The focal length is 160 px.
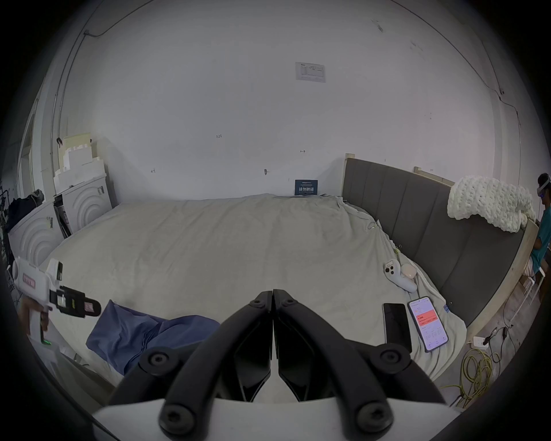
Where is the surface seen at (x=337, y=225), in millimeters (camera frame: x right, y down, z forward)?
(283, 22, 715)

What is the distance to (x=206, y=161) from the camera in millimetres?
1118

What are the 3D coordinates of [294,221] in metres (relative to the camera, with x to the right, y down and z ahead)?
(0.088, 0.003, 0.776)

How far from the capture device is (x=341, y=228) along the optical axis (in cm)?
68.6

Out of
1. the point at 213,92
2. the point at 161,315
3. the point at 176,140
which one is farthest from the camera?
the point at 176,140

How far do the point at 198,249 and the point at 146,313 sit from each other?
313 millimetres

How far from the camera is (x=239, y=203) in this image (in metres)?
1.026

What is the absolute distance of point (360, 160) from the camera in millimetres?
870

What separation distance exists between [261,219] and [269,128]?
694 mm

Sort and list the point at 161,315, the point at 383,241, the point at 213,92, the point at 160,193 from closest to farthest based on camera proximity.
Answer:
the point at 161,315 → the point at 383,241 → the point at 213,92 → the point at 160,193

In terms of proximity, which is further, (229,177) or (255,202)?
(229,177)

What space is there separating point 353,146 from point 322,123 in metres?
0.305

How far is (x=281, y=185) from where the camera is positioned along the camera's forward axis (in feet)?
4.031

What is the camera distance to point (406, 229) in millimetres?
486

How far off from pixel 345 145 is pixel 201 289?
1285 millimetres

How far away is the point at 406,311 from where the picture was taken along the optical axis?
298 millimetres

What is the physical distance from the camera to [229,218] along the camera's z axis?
0.818 meters

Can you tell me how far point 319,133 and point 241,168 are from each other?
64.4cm

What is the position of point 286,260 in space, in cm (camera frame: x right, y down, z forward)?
(3.4, 13.0, 52.8)

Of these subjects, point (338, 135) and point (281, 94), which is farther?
point (338, 135)

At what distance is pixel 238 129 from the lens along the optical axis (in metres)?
1.039

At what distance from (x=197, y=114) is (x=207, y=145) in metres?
0.267

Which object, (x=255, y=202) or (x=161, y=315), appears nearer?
(x=161, y=315)
